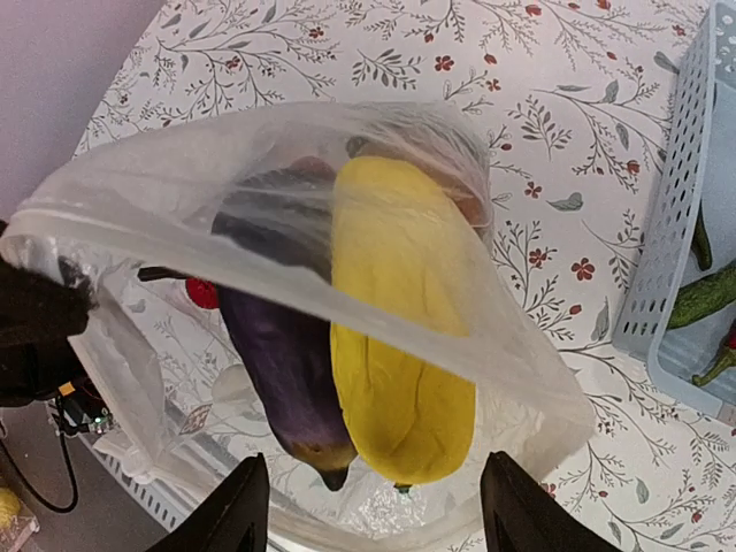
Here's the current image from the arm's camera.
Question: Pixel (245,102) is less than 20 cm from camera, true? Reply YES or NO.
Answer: NO

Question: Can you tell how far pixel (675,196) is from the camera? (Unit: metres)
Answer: Roughly 0.200 m

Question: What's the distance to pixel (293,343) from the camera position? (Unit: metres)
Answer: Roughly 0.147 m

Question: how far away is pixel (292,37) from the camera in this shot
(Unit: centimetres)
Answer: Roughly 32.7 cm

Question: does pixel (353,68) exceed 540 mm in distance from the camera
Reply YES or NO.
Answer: NO

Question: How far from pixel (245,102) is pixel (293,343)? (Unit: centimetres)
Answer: Roughly 27.6 cm

